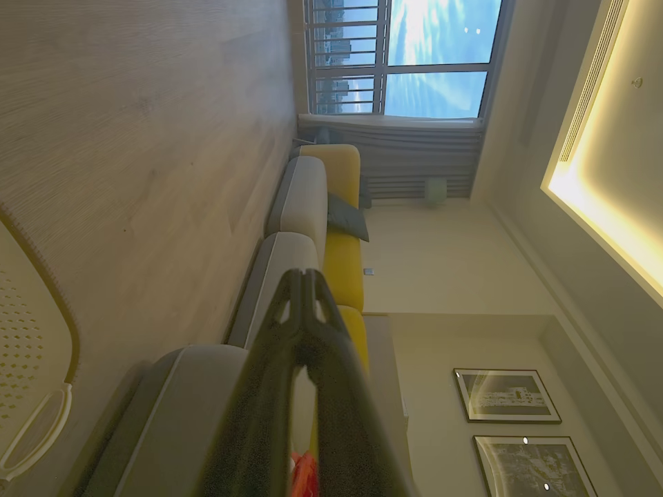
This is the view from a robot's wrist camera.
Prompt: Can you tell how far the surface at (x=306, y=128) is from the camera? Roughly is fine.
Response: About 383 cm.

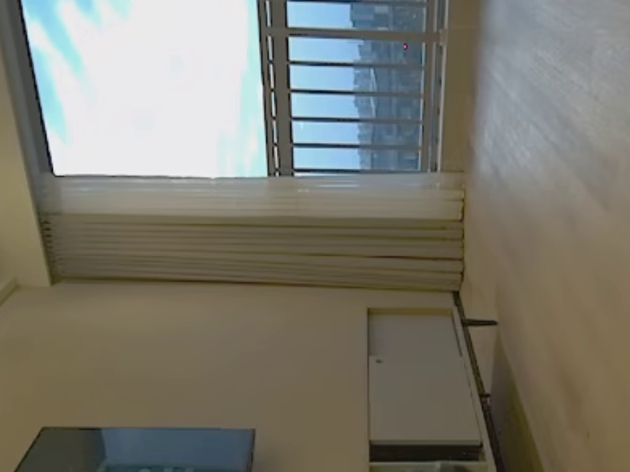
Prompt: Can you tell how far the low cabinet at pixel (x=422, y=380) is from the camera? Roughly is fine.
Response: About 243 cm.

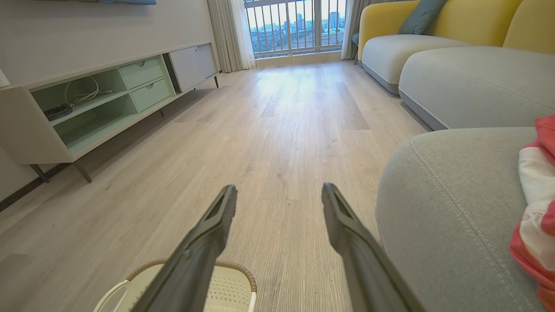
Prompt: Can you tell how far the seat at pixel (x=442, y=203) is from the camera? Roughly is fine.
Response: About 31 cm.

